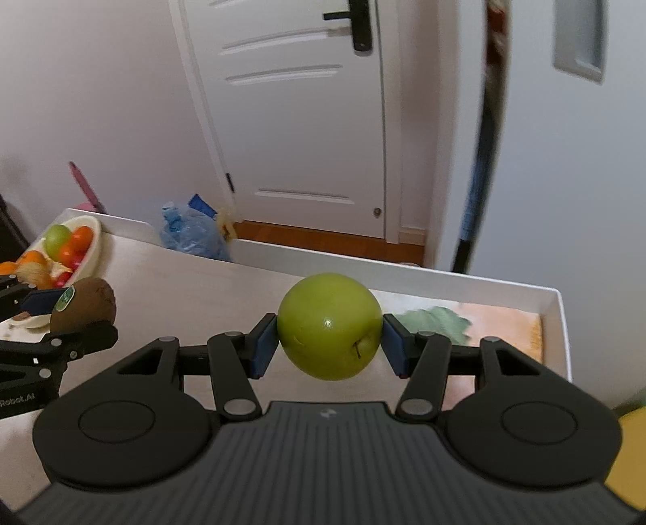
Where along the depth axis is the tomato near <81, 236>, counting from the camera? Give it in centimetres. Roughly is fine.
Approximately 28 cm
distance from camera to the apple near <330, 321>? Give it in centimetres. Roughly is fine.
Approximately 11 cm
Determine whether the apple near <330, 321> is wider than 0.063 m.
No
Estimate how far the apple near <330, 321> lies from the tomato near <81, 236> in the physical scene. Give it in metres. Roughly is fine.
Approximately 0.35 m
